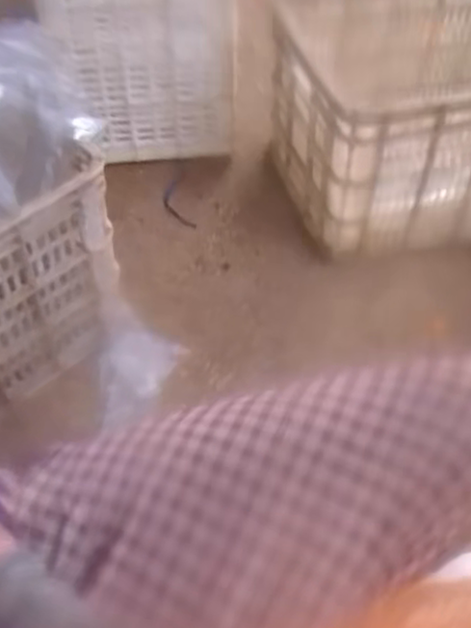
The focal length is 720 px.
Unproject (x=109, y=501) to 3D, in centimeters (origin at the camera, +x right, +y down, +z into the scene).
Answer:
(-6.9, 10.3, 39.4)

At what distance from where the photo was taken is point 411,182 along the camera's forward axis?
1.00 m

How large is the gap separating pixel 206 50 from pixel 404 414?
0.94 metres

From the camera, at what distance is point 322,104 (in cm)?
105.9

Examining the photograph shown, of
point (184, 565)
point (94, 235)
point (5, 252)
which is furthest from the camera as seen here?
point (94, 235)

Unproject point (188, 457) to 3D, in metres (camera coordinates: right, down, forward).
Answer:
(-0.027, 0.082, 0.410)

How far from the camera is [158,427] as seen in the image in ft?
1.43

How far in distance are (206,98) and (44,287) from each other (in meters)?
0.52

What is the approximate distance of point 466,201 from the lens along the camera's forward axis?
1080 mm

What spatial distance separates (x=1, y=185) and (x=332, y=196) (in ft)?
1.55

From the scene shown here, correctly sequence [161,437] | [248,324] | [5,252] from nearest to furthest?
[161,437] → [5,252] → [248,324]

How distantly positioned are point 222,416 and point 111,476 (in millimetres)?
74

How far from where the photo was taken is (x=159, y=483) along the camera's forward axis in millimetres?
399

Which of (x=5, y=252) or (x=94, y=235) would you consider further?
(x=94, y=235)

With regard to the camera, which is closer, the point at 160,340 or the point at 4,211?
the point at 4,211

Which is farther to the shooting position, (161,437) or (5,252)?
(5,252)

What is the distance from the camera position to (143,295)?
1131 mm

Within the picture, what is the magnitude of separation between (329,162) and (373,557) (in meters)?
0.70

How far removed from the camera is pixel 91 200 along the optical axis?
0.86 meters

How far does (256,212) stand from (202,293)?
23.5 centimetres

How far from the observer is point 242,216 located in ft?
4.16

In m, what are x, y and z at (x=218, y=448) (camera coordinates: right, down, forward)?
(-0.010, 0.078, 0.414)

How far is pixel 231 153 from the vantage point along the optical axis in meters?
1.29
